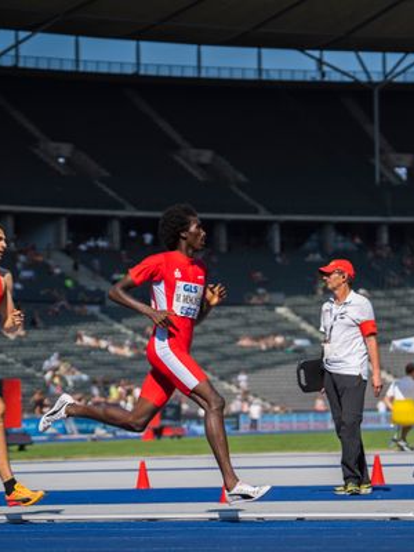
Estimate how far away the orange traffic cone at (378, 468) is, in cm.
1546.9
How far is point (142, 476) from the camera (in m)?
15.906
